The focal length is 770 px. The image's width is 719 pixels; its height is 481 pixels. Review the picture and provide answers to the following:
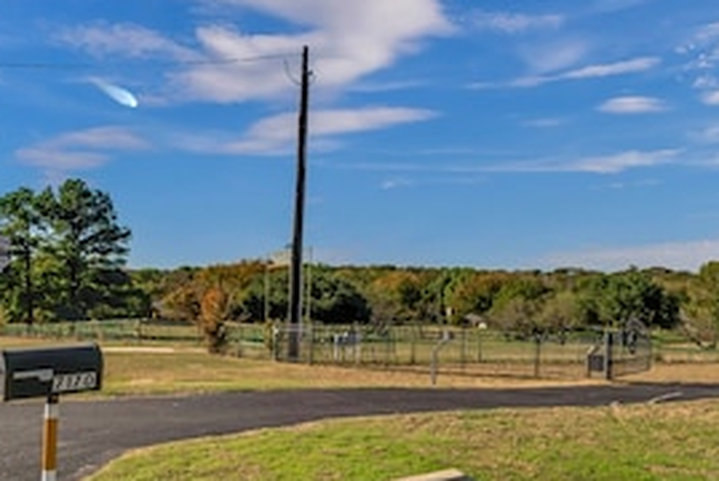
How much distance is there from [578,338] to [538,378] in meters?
8.28

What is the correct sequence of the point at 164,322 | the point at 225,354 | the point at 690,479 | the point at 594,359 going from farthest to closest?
1. the point at 164,322
2. the point at 225,354
3. the point at 594,359
4. the point at 690,479

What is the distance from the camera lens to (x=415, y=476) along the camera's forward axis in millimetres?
7028

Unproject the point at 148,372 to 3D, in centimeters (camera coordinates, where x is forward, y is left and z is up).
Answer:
(2018, 517, -345)

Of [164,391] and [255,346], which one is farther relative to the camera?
[255,346]

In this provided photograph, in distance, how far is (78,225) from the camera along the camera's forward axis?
5604cm

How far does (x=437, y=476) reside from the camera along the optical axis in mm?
7047

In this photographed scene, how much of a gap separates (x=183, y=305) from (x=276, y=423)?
34.4 metres

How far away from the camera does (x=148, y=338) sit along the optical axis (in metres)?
41.1

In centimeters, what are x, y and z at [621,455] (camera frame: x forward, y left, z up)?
(875, -319, -263)

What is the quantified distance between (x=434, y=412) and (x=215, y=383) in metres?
6.75

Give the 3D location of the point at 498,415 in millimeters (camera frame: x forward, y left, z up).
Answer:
(11660, -2222, -2786)

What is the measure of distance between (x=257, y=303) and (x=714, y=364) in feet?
142

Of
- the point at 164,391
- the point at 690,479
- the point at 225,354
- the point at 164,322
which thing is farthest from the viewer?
the point at 164,322

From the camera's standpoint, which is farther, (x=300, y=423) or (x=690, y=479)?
(x=300, y=423)

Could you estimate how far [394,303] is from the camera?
246 ft

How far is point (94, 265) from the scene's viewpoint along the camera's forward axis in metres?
56.4

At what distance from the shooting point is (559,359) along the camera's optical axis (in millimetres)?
25826

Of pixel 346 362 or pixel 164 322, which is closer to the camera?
pixel 346 362

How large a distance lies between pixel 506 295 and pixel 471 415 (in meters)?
63.9

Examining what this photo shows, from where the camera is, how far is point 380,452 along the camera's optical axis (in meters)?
8.14

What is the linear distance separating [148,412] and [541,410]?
6306 mm

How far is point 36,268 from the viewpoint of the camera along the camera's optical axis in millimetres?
53925
